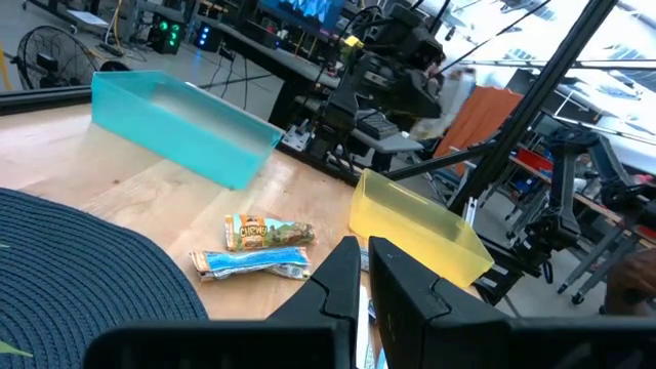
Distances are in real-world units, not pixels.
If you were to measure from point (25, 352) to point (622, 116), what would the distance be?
5408mm

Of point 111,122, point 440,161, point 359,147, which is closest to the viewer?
point 111,122

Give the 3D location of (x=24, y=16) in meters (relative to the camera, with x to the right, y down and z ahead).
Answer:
(-2.695, -1.502, 2.900)

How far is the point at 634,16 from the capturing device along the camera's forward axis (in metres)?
3.408

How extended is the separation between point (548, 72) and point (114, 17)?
3.829m

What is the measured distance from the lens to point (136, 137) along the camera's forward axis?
1.543 ft

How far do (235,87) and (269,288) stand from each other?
133.41 inches

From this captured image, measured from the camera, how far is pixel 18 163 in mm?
335

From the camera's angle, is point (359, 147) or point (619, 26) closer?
point (359, 147)

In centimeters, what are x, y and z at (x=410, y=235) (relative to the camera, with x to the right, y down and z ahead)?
(13.2, 7.8, 54.8)

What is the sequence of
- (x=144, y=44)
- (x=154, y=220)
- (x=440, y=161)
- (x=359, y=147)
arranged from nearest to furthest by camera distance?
(x=154, y=220) < (x=440, y=161) < (x=359, y=147) < (x=144, y=44)

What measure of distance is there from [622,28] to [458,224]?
431.9cm

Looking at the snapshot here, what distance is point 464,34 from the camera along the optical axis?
424.5 cm

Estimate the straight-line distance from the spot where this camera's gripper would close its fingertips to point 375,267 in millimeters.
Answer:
17

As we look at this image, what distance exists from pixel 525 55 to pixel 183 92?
4.547m

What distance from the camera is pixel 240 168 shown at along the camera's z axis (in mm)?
482

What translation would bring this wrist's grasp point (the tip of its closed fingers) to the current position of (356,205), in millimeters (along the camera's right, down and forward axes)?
(33, 11, 455)

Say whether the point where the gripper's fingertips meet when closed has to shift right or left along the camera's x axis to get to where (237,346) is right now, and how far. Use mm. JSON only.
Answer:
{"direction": "left", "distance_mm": 20}

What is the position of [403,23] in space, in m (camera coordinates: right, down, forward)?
(0.112, -0.255, 0.510)

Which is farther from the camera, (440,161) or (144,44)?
(144,44)

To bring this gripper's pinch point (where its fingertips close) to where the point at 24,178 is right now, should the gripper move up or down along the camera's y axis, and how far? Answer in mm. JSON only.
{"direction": "up", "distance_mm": 28}

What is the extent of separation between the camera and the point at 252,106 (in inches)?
130.57

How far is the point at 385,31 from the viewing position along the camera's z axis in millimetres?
520

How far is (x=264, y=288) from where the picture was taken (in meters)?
0.348

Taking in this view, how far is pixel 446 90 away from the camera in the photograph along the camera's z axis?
1.671 ft

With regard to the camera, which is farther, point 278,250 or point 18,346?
point 278,250

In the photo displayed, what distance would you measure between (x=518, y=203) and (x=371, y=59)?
15.136ft
